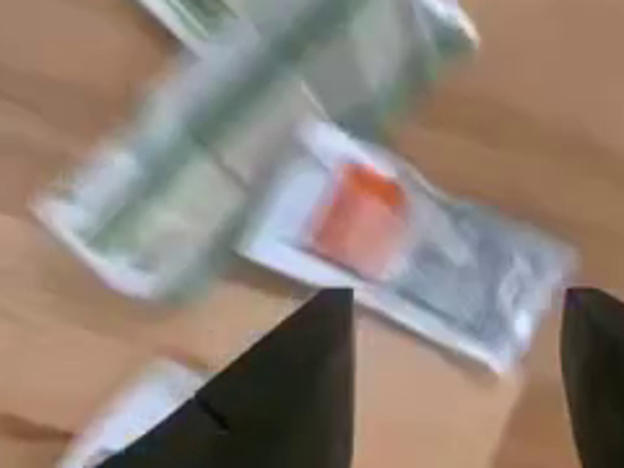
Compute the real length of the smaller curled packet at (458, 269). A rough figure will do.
7 cm
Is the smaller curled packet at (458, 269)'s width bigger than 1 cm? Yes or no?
yes
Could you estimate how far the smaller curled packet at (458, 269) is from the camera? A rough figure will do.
18 cm
